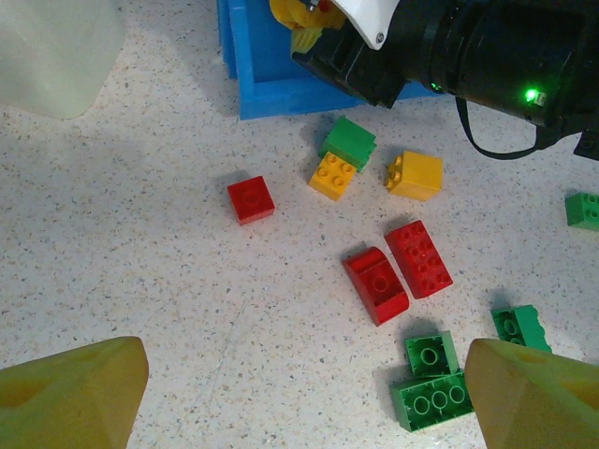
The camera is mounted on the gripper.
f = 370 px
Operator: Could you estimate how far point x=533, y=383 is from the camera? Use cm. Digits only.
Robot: 6.7
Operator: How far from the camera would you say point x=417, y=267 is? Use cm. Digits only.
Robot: 31.4
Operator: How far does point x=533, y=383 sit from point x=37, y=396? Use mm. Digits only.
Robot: 89
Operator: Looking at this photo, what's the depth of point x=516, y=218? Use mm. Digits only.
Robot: 369
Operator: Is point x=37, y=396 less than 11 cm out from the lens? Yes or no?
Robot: yes
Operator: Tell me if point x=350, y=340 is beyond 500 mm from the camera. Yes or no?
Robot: no
